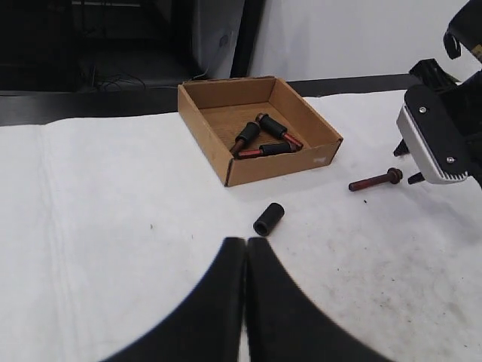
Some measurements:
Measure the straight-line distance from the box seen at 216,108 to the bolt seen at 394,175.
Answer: 0.245 m
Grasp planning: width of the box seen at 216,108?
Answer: 0.160 m
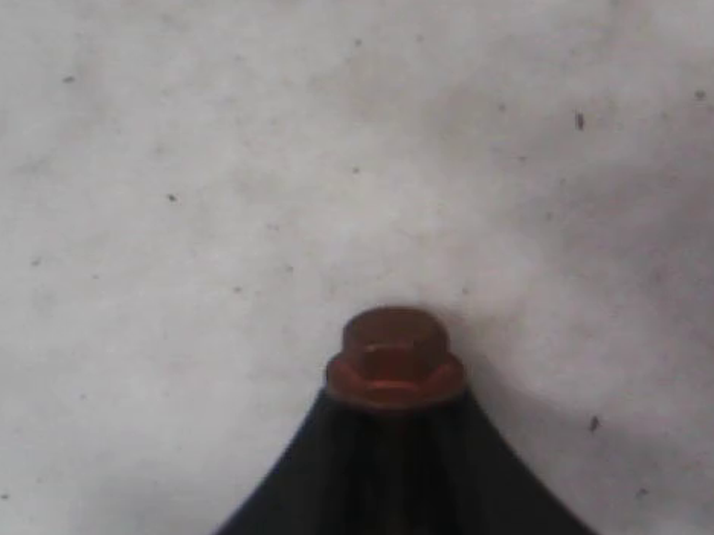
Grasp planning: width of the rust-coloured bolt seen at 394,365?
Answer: 0.017 m
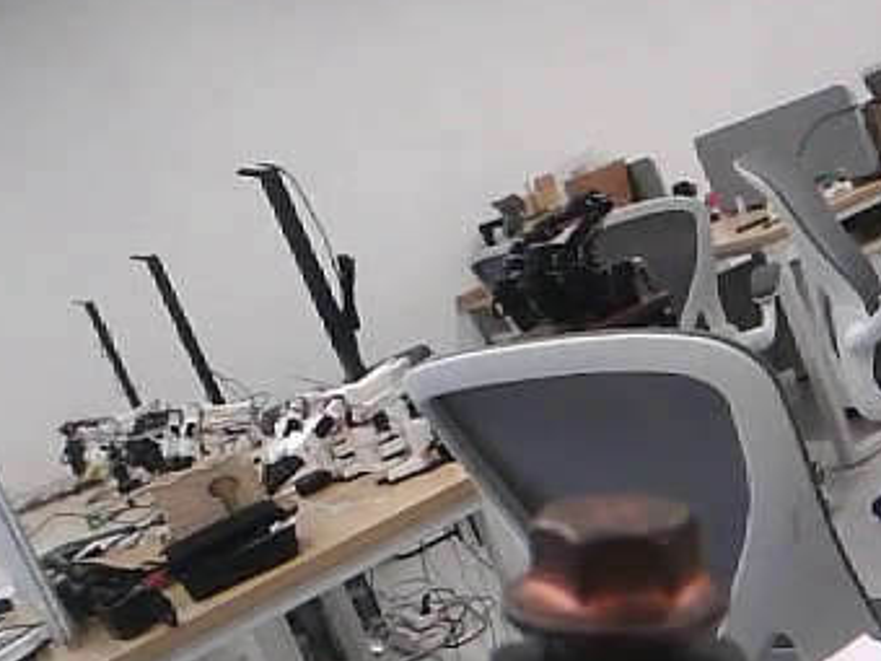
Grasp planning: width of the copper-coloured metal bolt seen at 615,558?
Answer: 0.015 m
